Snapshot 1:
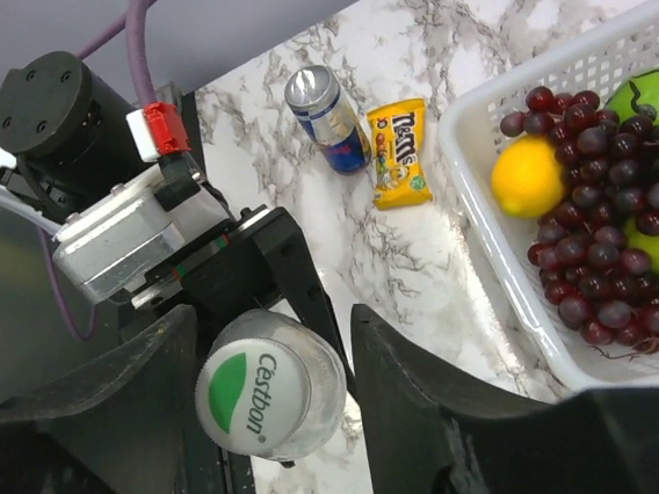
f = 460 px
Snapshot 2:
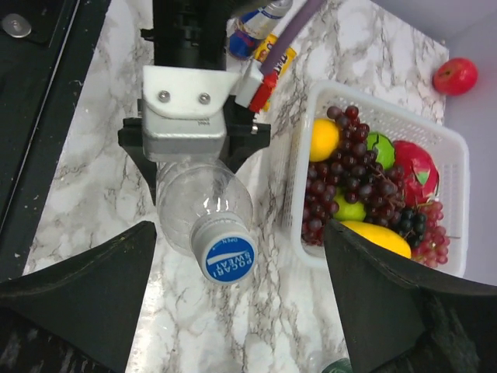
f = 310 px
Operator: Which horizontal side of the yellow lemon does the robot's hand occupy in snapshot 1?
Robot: left
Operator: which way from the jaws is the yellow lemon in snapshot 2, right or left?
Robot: right
